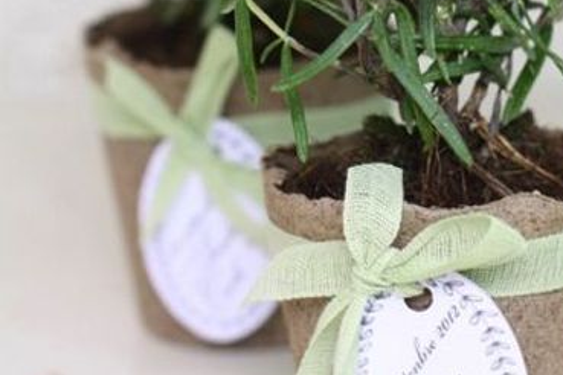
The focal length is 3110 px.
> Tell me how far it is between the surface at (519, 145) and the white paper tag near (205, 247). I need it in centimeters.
13.6 cm
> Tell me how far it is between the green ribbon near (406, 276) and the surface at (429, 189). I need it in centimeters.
2.7 cm
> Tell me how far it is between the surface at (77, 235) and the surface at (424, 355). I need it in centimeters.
26.7 cm
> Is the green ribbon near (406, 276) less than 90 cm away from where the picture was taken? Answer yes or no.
Yes
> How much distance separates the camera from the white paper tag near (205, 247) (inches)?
31.8 in
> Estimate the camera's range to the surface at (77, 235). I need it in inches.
36.0 in
